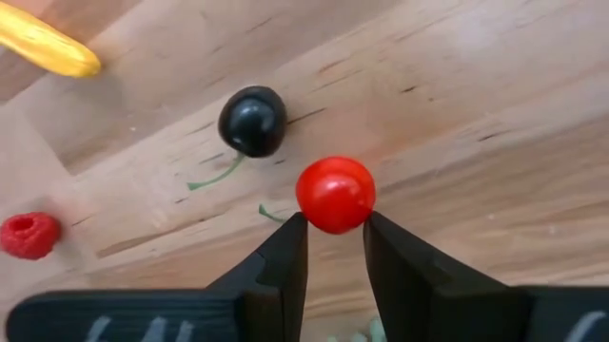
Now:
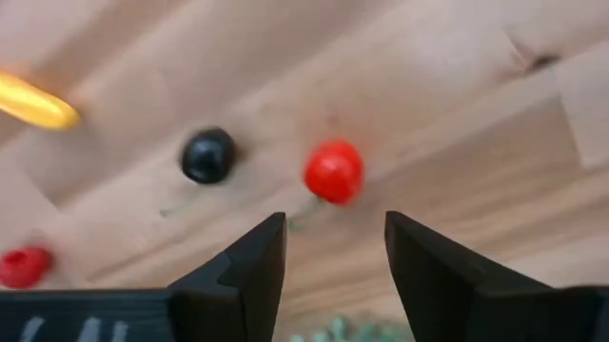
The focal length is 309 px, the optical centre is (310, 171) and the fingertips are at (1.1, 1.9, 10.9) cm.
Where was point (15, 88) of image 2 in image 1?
[30, 26]
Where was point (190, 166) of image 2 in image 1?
[231, 131]
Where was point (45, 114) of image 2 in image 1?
[63, 59]
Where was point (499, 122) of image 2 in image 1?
out of view
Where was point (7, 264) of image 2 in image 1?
[10, 231]
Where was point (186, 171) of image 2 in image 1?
[226, 136]
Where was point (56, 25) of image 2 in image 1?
out of view
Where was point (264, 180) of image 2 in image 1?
[312, 156]
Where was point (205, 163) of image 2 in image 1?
[248, 129]
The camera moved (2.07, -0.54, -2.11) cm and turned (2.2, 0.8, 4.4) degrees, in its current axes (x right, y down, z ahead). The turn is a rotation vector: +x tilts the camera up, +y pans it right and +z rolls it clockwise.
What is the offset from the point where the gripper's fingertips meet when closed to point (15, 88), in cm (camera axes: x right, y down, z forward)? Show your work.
Match in image 1: (30, 26)
Lens distortion: small
With the camera's turn undone = (30, 26) rotated by (-2.2, -0.8, -4.4) degrees = (17, 60)
Disparity in y = 60 - 88 = -28 px
Pixels from centre = 60 - 171 = -111 px
Depth = (focal length * move down - pixels from centre * move ahead) / disparity = (309 * (-0.54) - (-111) * (-2.11)) / (-28) = (-166.86 - 234.21) / (-28) = -401.07 / (-28) = 14.3 cm
Right of the camera: about -13.8 cm
Down from the camera: about -3.9 cm
From the fingertips = (right, down, depth) - fingertips = (-13.8, -3.9, 14.3) - (1.1, 1.9, 10.9) = (-14.9, -5.8, 3.4) cm
Would closing now pinch that exact spot? no
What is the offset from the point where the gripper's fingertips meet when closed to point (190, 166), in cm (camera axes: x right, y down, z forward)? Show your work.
Match in image 1: (231, 131)
Lens distortion: small
With the camera's turn undone = (231, 131) rotated by (-2.2, -0.8, -4.4) degrees = (224, 149)
Disparity in x = 224 - 190 = 34 px
Pixels from centre = 224 - 310 = -86 px
Depth = (focal length * move right - pixels from centre * move ahead) / disparity = (309 * 2.07 - (-86) * (-2.11)) / 34 = (639.63 - 181.46) / 34 = 458.17 / 34 = 13.5 cm
Right of the camera = (x - centre x) * depth / focal length = (190 - 310) * 13.5 / 309 = -5.2 cm
Down from the camera = (y - centre y) * depth / focal length = (166 - 171) * 13.5 / 309 = -0.2 cm
From the fingertips = (right, down, depth) - fingertips = (-5.2, -0.2, 13.5) - (1.1, 1.9, 10.9) = (-6.3, -2.1, 2.6) cm
Would closing now pinch that exact spot? no
